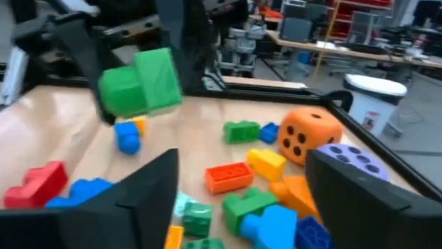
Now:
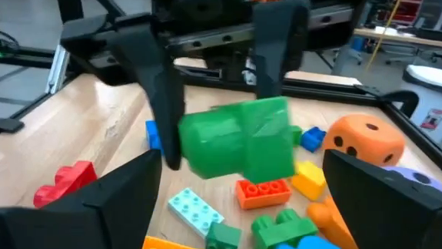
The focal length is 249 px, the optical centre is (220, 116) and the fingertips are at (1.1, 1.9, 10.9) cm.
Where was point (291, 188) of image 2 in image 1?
[255, 173]
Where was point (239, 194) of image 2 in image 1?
[208, 180]
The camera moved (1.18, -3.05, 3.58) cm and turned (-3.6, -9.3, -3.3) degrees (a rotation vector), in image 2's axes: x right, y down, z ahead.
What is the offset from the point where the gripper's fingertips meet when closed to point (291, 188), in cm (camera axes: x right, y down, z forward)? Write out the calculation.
Same point in image 1: (255, 173)
Lens distortion: small
Without the rotation = (255, 173) rotated by (3.6, 9.3, 3.3) degrees = (294, 162)
Parallax in y = 162 − 188 = -26 px
Pixels from centre = 162 − 116 = 46 px
Depth = (focal length × move down − pixels from centre × move ahead) / parallax = (249 × (-3.05) − 46 × 3.58) / (-26) = (-759.45 − 164.68) / (-26) = -924.13 / (-26) = 35.5 cm
Right of the camera ≈ 10.3 cm
Down from the camera ≈ 10.2 cm
From the fingertips = (right, down, depth) − fingertips = (10.3, 10.2, 35.5) − (1.1, 1.9, 10.9) = (9.2, 8.3, 24.6) cm
Is that point where the fingertips would close? no
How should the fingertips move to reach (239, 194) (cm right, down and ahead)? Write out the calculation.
Same point in image 1: (208, 180)
Lens distortion: small
Without the rotation = (208, 180) rotated by (3.6, 9.3, 3.3) degrees = (245, 164)
Parallax in y = 164 − 194 = -30 px
Pixels from centre = 164 − 116 = 48 px
Depth = (focal length × move down − pixels from centre × move ahead) / parallax = (249 × (-3.05) − 48 × 3.58) / (-30) = (-759.45 − 171.84) / (-30) = -931.29 / (-30) = 31.0 cm
Right of the camera = (x − centre x) × depth / focal length = (239 − 220) × 31.0 / 249 = 2.4 cm
Down from the camera = (y − centre y) × depth / focal length = (194 − 116) × 31.0 / 249 = 9.7 cm
From the fingertips = (right, down, depth) − fingertips = (2.4, 9.7, 31.0) − (1.1, 1.9, 10.9) = (1.3, 7.8, 20.1) cm
Is that point where the fingertips would close? no
